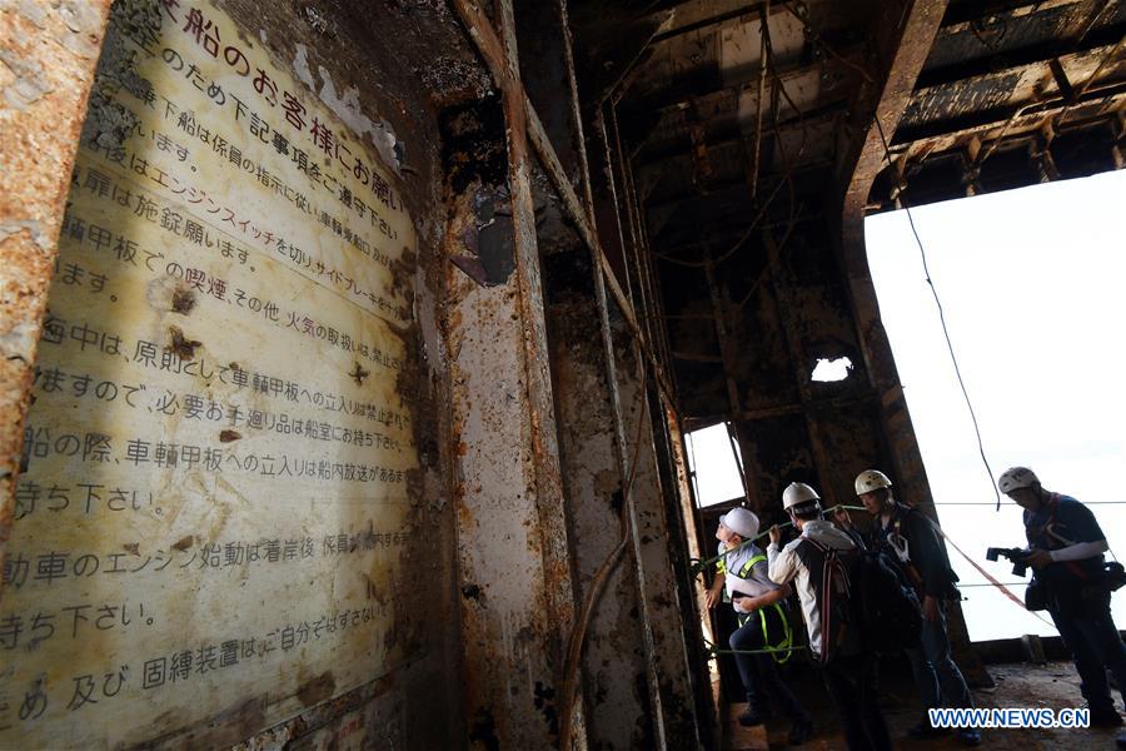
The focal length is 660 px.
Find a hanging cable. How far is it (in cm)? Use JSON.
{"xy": [942, 319], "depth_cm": 450.6}
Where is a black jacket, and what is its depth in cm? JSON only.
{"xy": [918, 552], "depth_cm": 419.4}
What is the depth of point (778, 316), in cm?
598.0
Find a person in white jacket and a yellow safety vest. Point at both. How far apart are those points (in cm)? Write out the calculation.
Person in white jacket: at (757, 623), depth ~ 451.3 cm
Yellow safety vest: at (763, 622), depth ~ 431.8 cm
Gap across the image ~ 8.4 cm
Depth gap = 451.3 - 431.8 = 19.5 cm
Distance = sqrt(gap across the image**2 + depth gap**2) = sqrt(8.4**2 + 19.5**2) = 21.2 cm
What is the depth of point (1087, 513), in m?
3.993
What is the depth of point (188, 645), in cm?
131.1
